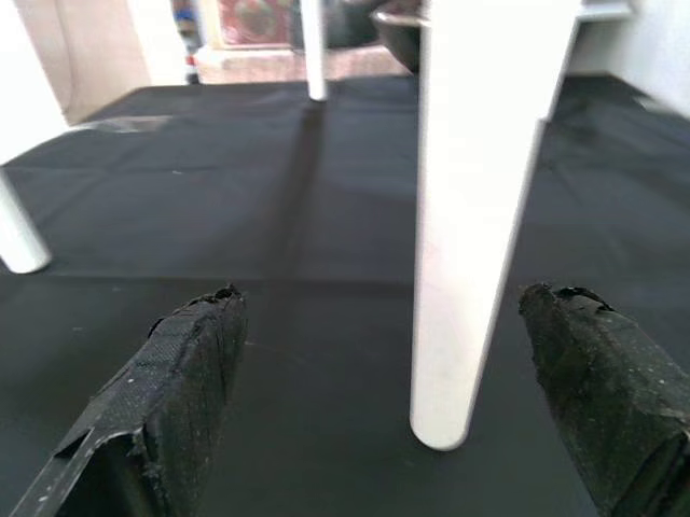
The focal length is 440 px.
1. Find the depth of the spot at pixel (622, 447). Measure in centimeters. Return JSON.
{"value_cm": 7}
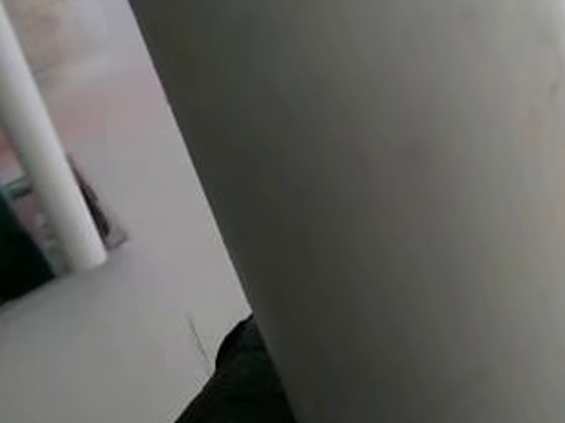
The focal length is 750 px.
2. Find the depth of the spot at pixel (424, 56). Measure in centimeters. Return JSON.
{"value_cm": 5}
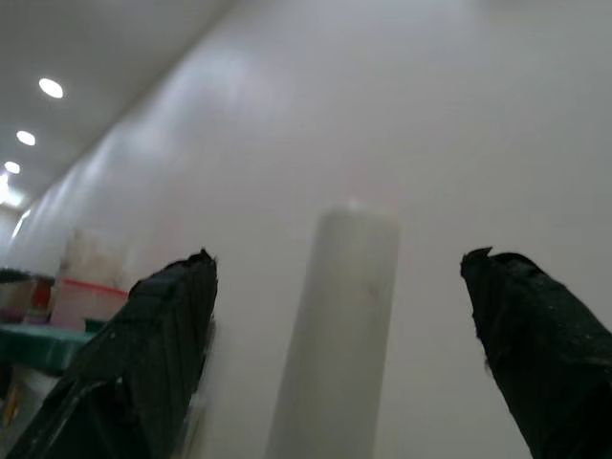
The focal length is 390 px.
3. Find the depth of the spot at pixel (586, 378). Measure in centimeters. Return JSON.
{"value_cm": 6}
